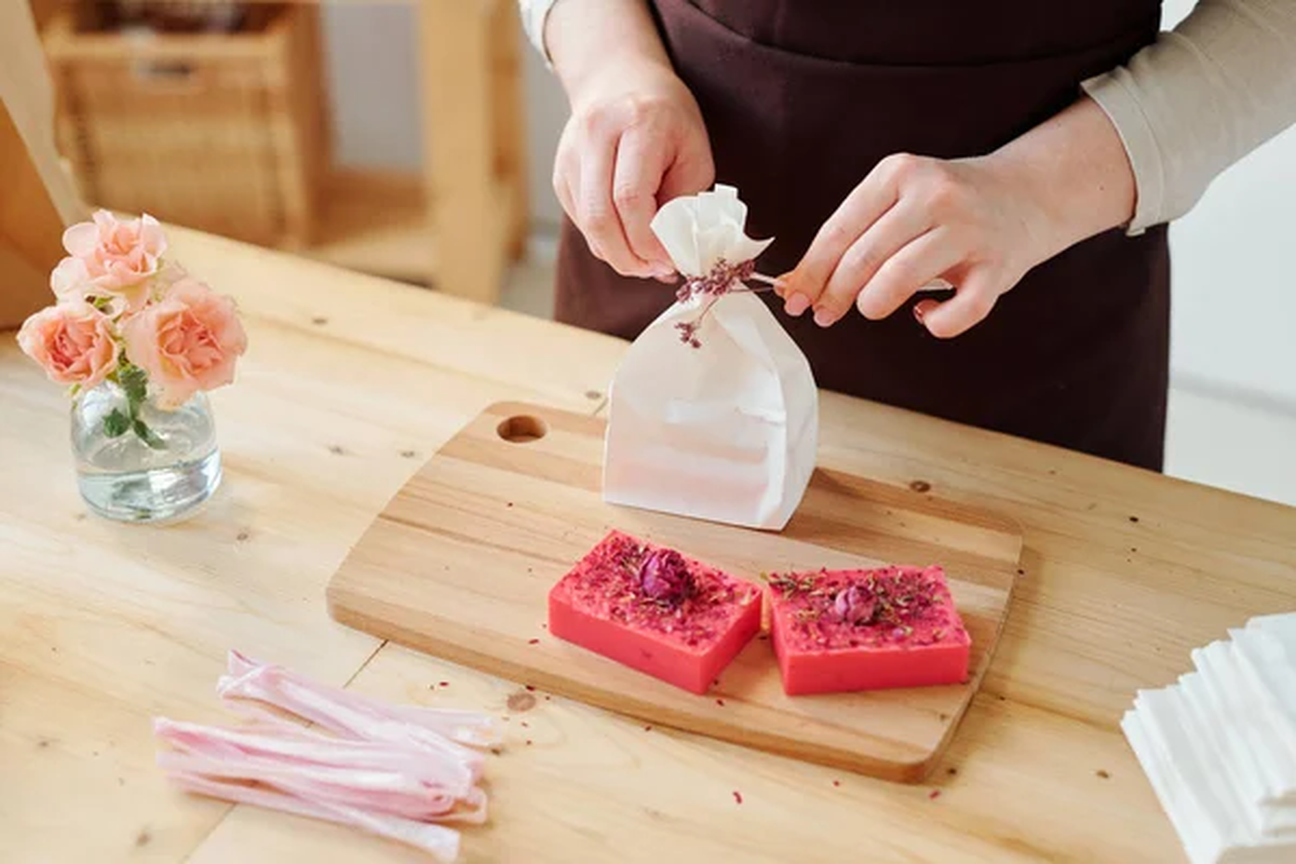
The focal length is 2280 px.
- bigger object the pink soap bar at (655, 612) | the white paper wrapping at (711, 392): the white paper wrapping
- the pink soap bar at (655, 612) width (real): 0.052 m
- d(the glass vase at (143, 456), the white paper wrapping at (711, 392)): 0.263 m
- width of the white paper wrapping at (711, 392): 0.092 m
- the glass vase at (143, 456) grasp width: 0.072 m
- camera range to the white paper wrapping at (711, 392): 1.037 m
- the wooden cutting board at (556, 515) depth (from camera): 1.043 m
